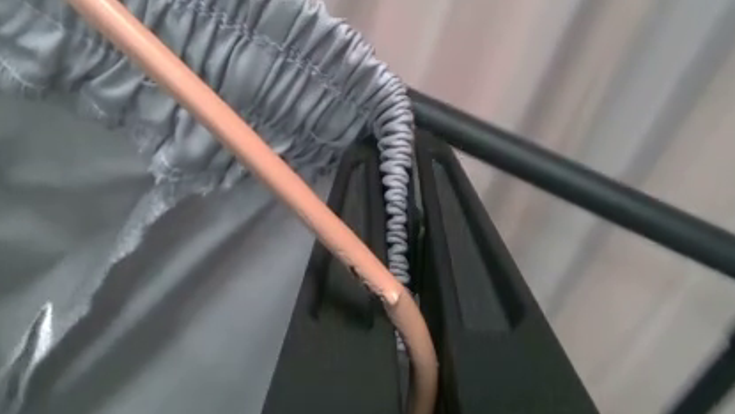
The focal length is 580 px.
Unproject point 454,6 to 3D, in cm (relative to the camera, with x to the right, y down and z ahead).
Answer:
(14.6, -34.6, 96.9)

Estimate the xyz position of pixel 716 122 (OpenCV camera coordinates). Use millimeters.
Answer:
(542, -132, 906)

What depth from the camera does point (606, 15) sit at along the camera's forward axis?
2.909 ft

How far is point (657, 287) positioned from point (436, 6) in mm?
640

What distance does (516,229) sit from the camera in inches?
44.00

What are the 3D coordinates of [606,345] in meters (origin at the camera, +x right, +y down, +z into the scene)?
(0.461, 0.268, 1.152)

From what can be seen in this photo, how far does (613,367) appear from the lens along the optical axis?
3.828ft

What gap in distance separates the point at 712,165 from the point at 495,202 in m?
0.361

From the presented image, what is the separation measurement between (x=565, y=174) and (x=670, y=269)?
77.2cm

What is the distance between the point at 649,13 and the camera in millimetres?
867

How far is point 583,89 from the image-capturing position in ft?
3.117

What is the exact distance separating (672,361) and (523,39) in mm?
667

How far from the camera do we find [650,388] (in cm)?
115.4

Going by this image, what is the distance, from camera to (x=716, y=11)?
2.744 ft

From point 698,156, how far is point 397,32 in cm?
54.2

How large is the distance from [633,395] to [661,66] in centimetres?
65.9

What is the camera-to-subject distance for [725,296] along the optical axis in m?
1.018

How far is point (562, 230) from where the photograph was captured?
1.078m
